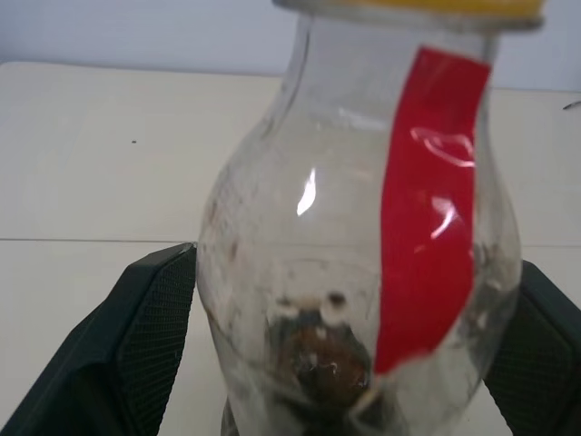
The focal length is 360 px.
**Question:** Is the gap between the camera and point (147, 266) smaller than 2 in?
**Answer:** No.

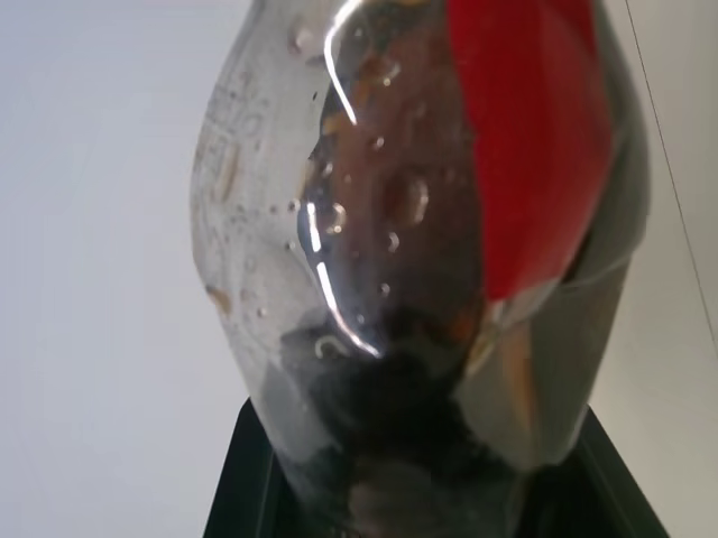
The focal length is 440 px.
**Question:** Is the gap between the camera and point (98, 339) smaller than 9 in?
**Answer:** No.

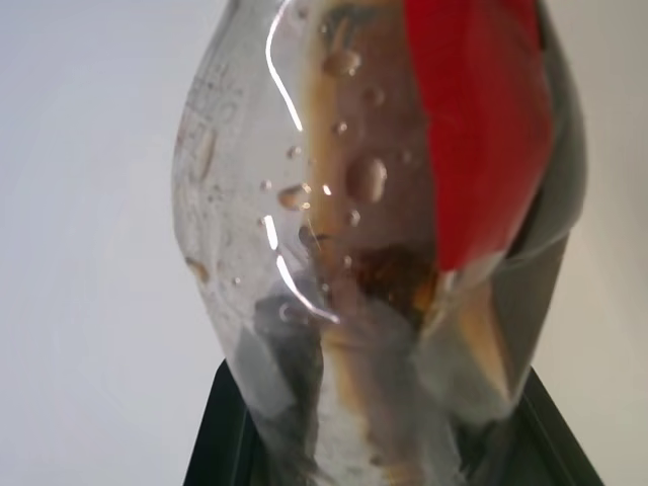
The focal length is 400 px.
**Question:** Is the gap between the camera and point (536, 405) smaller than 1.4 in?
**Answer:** No.

